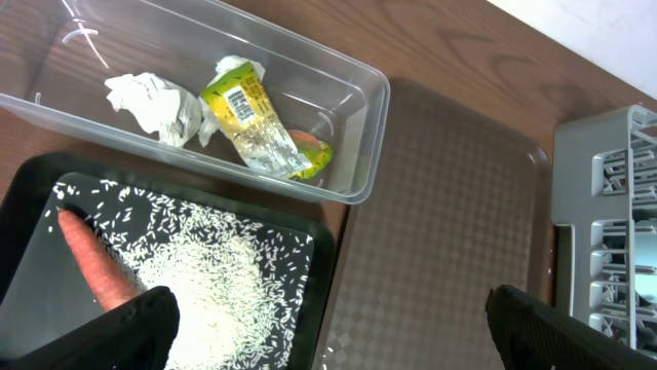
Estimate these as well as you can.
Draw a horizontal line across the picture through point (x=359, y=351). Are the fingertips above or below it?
above
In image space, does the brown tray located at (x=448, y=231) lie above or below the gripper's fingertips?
above
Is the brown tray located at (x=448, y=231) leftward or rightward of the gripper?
right
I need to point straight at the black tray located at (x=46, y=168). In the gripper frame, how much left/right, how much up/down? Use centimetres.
25.3 cm left and 4.3 cm down
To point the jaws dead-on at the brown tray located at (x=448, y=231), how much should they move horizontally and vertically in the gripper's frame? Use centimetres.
15.2 cm right and 17.2 cm down
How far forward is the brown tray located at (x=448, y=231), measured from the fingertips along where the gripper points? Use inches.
11.5 in
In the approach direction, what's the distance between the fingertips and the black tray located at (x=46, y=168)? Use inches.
7.8 in
